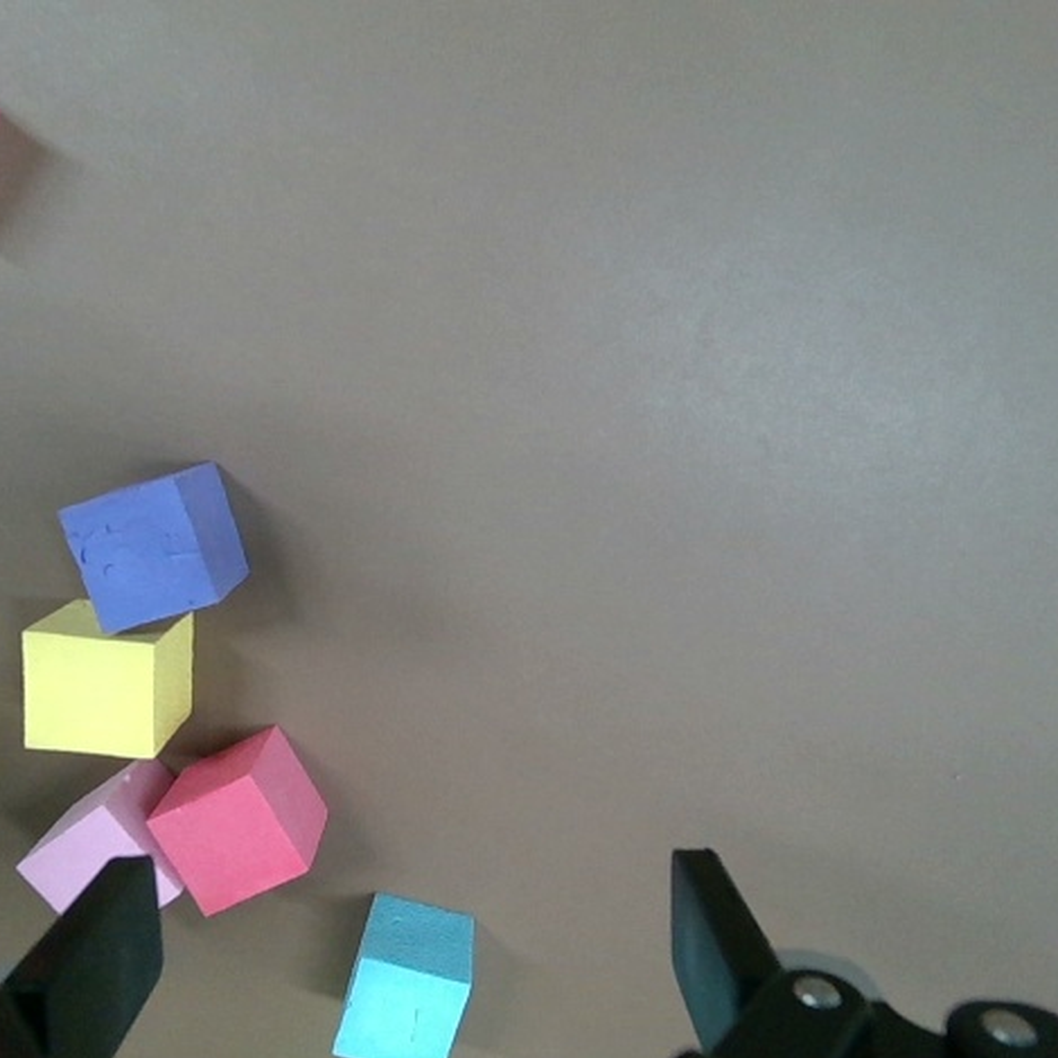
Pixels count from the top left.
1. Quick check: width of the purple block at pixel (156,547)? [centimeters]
7.5 centimeters
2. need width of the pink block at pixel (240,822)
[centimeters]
7.9 centimeters
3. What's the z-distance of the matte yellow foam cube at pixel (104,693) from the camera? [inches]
16.3 inches
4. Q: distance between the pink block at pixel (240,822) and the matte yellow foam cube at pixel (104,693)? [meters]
0.090 meters
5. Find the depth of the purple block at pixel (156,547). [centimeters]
40.0 centimeters
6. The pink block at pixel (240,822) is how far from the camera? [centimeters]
42.8 centimeters
